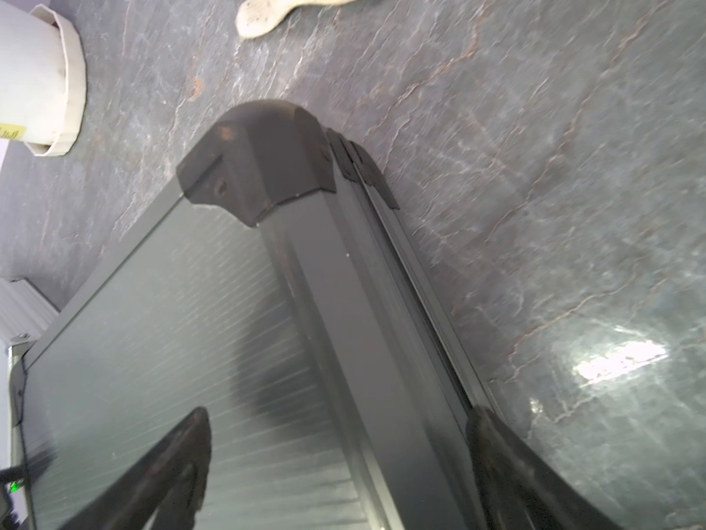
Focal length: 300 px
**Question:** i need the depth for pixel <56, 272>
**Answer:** 403 mm

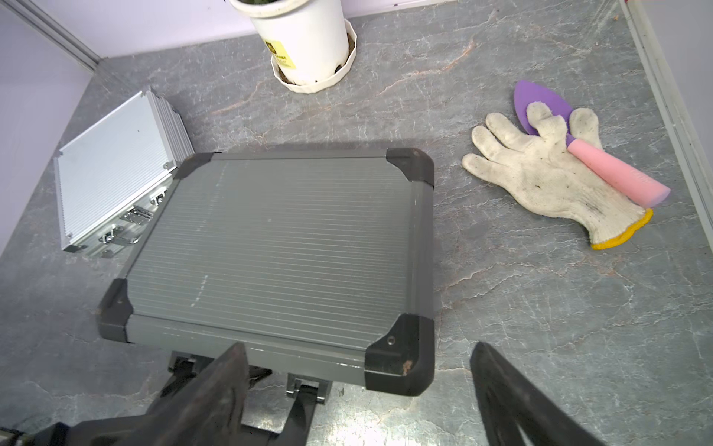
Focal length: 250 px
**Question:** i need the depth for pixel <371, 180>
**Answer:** 269 mm

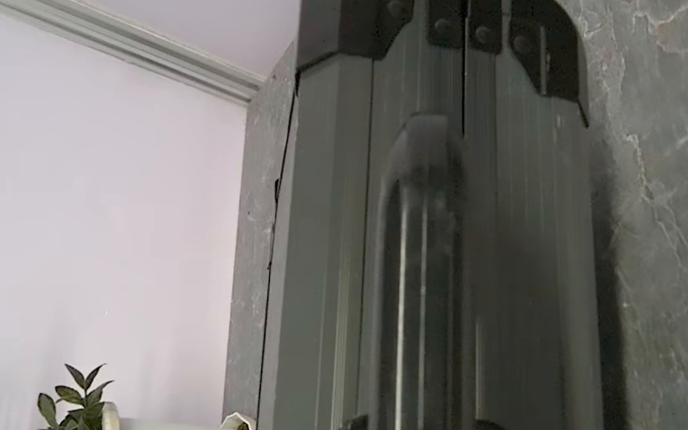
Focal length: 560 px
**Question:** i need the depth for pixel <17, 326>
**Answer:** 641 mm

